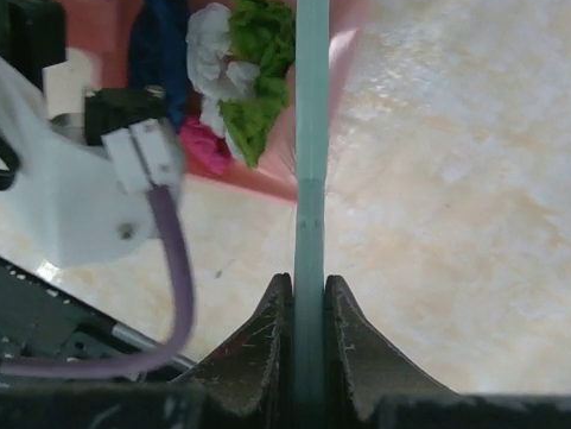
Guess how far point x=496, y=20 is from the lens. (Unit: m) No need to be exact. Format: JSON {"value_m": 0.26}
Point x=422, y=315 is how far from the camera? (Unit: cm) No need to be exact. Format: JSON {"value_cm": 36}
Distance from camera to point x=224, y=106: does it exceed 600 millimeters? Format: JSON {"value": false}
